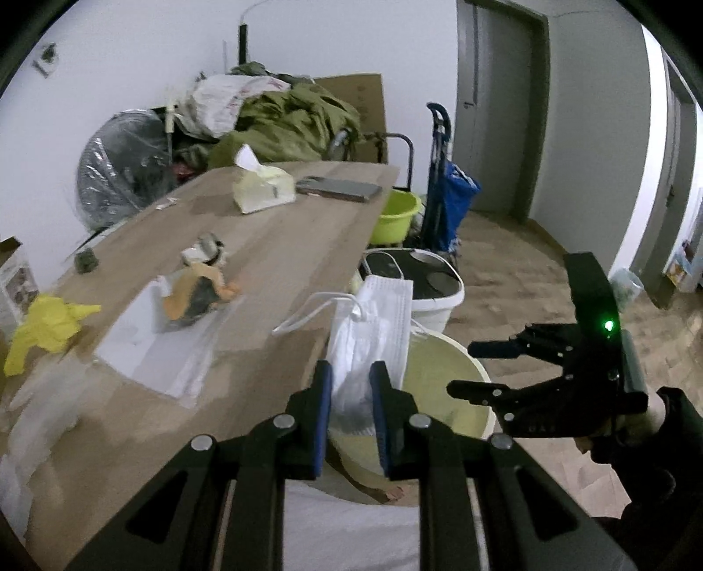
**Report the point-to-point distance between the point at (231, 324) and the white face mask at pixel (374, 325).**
14.1 centimetres

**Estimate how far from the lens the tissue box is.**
39.2 centimetres

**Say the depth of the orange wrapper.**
19.6 centimetres

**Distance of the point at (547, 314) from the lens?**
122.2 centimetres

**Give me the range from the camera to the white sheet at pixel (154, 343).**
20.1 centimetres

